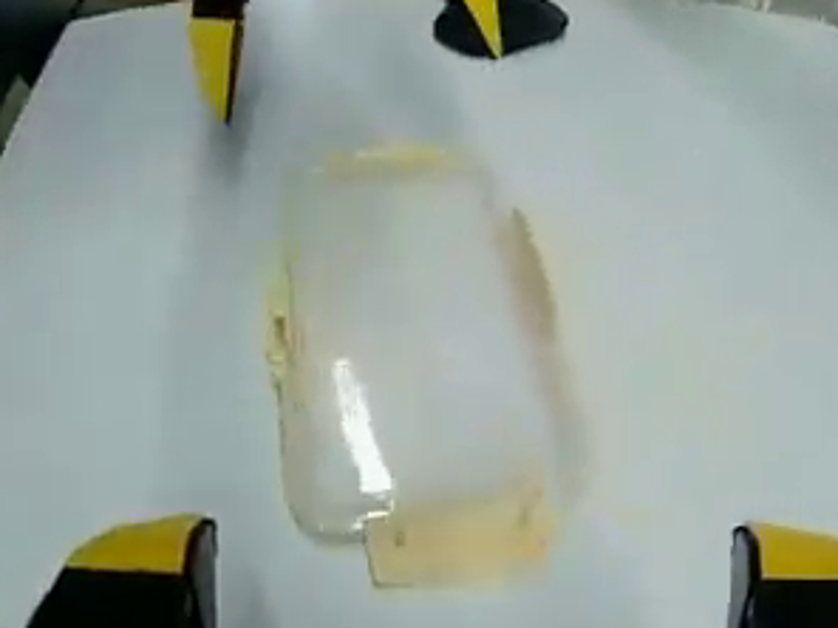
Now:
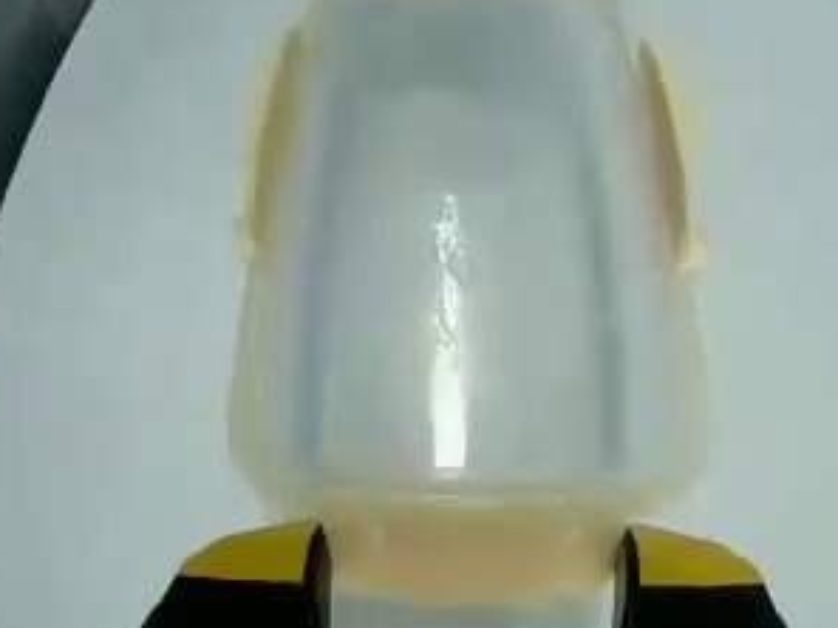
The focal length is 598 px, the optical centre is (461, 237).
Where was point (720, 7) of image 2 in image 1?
[789, 450]
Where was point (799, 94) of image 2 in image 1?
out of view
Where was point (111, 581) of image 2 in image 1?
out of view
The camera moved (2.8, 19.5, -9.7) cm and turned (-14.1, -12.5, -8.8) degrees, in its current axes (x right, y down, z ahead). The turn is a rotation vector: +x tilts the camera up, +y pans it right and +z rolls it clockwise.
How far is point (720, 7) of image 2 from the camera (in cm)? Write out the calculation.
In image 1: (789, 450)
Lens distortion: too large to triangulate
Estimated depth ≈ 29.8 cm
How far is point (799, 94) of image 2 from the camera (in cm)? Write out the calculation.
In image 1: out of view, so can't triangulate
Estimated depth ≈ 27.0 cm
